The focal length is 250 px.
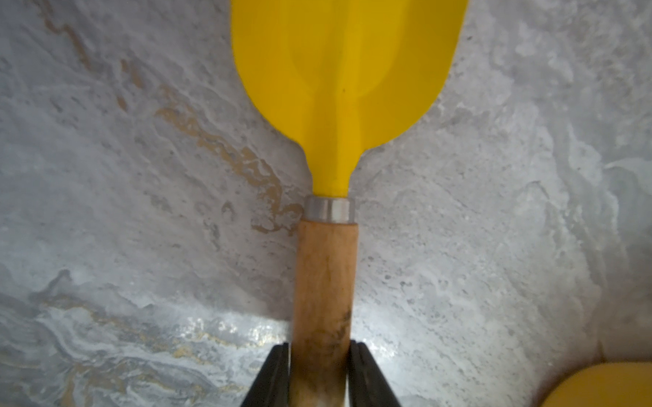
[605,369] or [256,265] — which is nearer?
[256,265]

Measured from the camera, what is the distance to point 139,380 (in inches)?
3.84

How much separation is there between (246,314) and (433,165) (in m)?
0.10

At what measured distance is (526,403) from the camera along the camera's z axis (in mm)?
141

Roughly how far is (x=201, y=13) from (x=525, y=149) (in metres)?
0.13

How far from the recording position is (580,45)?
0.334 feet

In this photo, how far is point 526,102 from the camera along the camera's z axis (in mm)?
103

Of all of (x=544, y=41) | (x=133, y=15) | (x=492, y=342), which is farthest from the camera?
(x=492, y=342)

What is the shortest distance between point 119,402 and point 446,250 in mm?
153

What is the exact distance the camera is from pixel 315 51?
0.253ft

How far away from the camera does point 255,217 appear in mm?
92

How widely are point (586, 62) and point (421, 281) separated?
0.346ft

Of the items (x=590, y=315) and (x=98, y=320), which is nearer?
(x=98, y=320)

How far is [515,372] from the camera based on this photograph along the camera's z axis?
134mm

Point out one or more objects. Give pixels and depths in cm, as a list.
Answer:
- marble tabletop [217, 330]: 9.9 cm
- yellow shovel [345, 65]: 7.9 cm

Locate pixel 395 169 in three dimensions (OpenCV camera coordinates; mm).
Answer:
(27, -12, 99)

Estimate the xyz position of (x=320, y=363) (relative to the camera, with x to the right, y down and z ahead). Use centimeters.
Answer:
(-0.2, 4.9, 7.9)

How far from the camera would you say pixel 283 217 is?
94 millimetres
